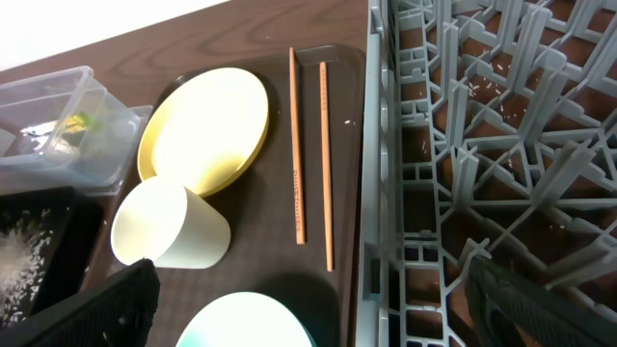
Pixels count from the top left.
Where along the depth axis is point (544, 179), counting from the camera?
19.9 cm, roughly.
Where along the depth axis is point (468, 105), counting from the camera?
26.6 cm, roughly.
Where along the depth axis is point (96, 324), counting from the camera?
7.0 cm, roughly.
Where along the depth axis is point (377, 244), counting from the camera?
17.2 cm, roughly.
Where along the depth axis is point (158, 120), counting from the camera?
41.8 cm, roughly.
